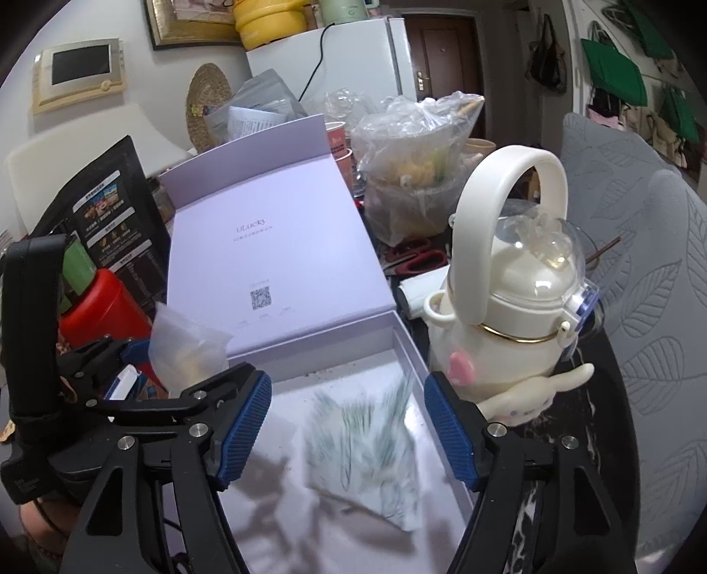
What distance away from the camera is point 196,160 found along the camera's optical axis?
26.4 cm

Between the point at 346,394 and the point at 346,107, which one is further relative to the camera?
the point at 346,107

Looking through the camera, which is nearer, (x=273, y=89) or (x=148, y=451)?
(x=148, y=451)

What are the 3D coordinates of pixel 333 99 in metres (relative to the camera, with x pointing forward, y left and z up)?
(0.471, 0.032, 0.437)

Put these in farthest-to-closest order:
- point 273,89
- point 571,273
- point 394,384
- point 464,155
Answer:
point 273,89
point 464,155
point 394,384
point 571,273

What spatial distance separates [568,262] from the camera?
0.099 meters

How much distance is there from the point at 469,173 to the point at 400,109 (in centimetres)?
13.1

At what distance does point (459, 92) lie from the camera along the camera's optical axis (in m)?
0.234

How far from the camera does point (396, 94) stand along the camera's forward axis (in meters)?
0.645

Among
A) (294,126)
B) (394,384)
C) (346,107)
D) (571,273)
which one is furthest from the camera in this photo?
(346,107)

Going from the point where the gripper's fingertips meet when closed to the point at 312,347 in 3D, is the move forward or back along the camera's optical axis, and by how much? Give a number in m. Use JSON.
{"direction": "forward", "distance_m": 0.103}

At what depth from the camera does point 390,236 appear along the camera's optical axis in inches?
14.53

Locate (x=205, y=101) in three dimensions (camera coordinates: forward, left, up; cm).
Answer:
(38.7, 29.2, 40.8)

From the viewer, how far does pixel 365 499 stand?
0.167 metres

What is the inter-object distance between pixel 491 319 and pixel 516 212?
2.16 inches

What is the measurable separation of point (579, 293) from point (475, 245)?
0.206 feet

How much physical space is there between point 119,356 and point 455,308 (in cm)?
21.9

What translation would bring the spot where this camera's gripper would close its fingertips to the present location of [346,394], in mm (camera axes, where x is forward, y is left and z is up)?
(107, 2, -47)

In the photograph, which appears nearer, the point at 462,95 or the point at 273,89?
the point at 462,95

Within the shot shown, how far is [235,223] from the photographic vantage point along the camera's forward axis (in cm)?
27.4

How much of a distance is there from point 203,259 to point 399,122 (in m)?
0.270

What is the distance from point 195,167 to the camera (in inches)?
10.64

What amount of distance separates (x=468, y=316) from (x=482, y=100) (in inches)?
11.50

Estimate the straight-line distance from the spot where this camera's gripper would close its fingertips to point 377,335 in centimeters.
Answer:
11.5

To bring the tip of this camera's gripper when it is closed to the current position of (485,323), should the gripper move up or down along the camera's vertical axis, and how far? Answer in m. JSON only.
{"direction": "up", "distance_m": 0.026}

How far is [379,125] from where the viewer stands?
0.887 feet

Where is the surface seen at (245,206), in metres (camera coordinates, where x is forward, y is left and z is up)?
(0.283, 0.117, 0.109)
